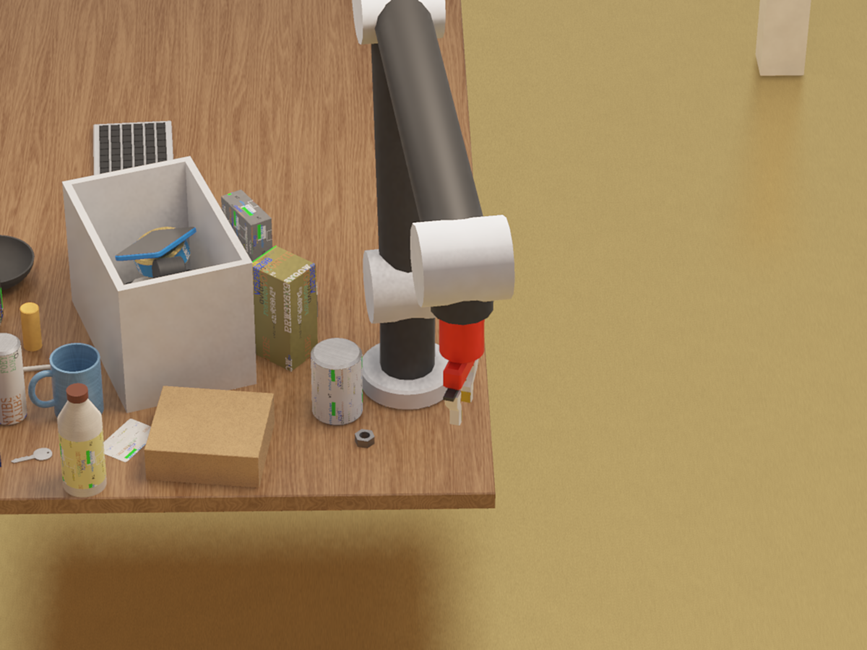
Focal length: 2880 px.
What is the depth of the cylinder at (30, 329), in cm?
452.6
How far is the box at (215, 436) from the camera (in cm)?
410.4
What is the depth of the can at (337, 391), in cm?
422.0
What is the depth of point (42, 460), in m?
4.130
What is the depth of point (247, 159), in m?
4.774
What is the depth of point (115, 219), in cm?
437.7
